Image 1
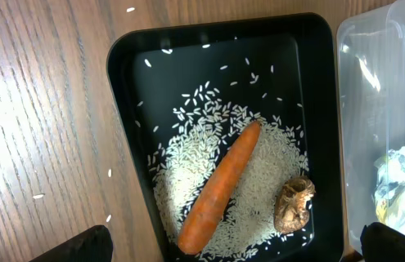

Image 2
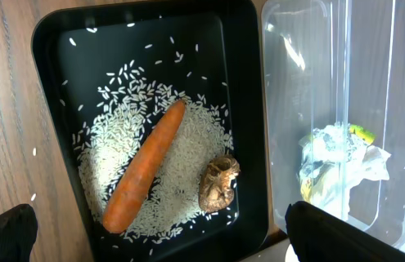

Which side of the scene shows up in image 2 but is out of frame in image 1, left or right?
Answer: right
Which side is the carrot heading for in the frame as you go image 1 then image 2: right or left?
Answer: left
